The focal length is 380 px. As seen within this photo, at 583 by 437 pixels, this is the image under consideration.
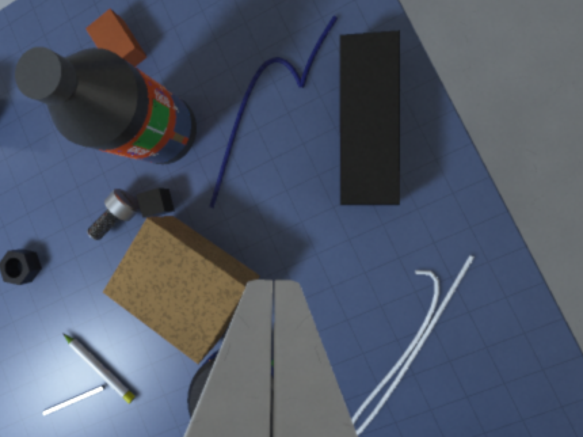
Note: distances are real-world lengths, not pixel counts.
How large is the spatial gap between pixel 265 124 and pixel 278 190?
6.3 centimetres

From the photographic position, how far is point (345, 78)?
306 mm

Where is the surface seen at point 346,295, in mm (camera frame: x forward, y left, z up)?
(351, -48, -68)

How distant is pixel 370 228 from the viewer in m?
0.347

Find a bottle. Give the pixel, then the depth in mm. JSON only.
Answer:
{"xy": [107, 103], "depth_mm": 238}

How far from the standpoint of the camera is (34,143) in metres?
0.383

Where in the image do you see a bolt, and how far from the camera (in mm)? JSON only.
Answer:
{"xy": [115, 211], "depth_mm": 343}

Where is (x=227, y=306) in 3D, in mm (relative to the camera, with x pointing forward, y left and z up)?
(310, 52, -70)

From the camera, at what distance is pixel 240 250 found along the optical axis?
14.21 inches

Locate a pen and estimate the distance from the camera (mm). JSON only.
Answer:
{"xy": [101, 369], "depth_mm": 373}

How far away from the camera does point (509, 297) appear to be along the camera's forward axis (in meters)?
0.336

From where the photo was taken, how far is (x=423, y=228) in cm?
34.2

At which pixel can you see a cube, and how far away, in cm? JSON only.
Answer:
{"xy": [155, 202], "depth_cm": 34.6}

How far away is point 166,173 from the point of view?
14.46 inches

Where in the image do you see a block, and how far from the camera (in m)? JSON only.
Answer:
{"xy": [369, 118], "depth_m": 0.305}

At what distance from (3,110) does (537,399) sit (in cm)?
57.5

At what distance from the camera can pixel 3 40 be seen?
1.260ft

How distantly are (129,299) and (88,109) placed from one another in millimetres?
163

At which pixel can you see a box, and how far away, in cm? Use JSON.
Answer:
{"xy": [179, 285], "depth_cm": 31.4}
